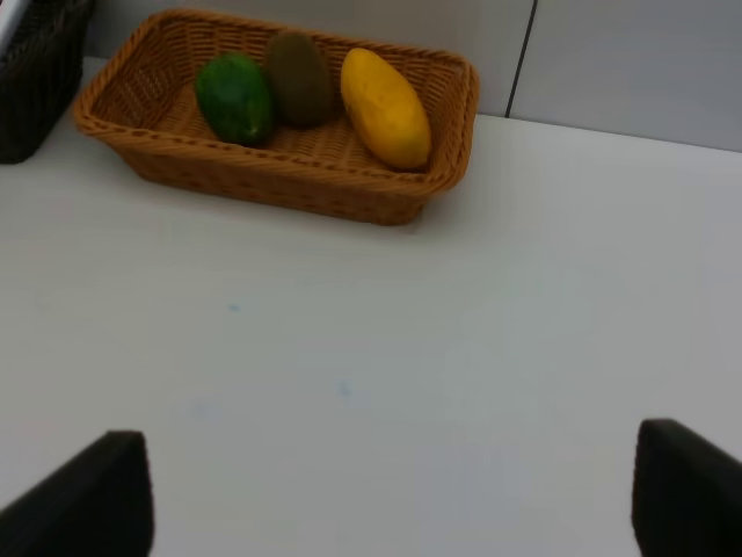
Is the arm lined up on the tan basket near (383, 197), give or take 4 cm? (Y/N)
N.

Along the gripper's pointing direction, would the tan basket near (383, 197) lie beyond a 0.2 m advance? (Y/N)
Y.

